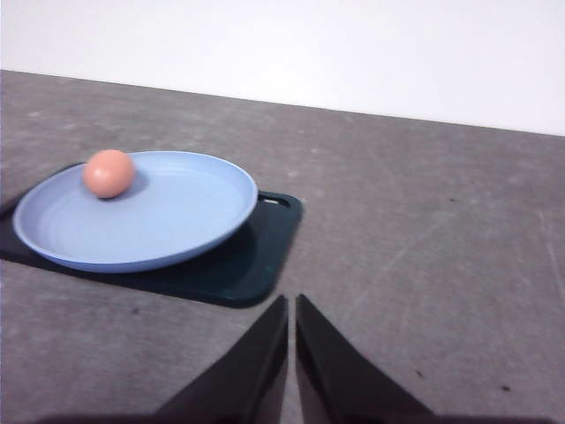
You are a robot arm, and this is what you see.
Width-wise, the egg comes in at 5 cm.
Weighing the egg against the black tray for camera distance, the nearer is the black tray.
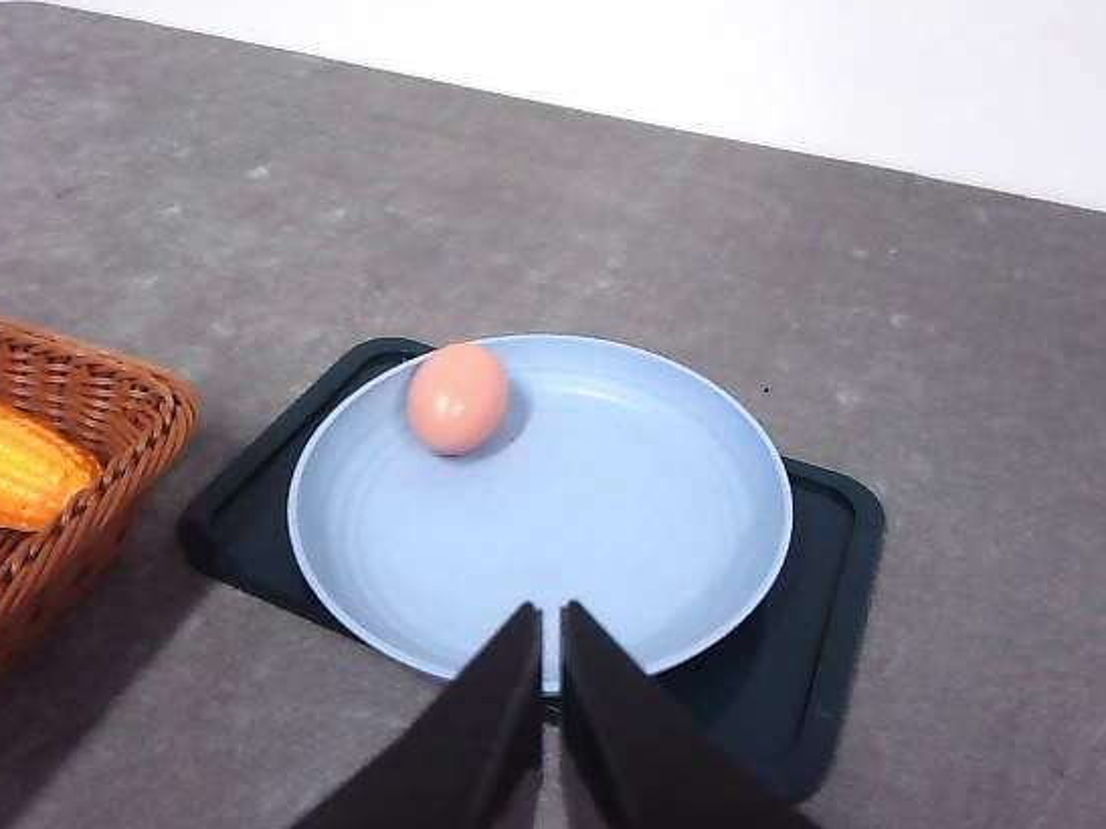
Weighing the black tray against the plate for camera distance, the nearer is the black tray.
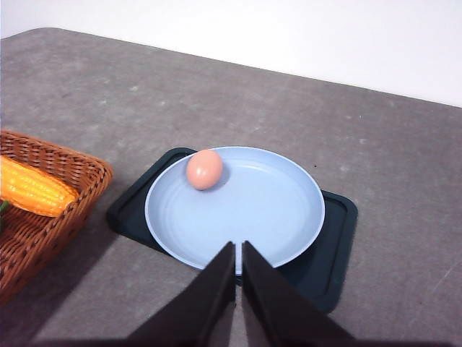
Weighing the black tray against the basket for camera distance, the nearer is the basket.
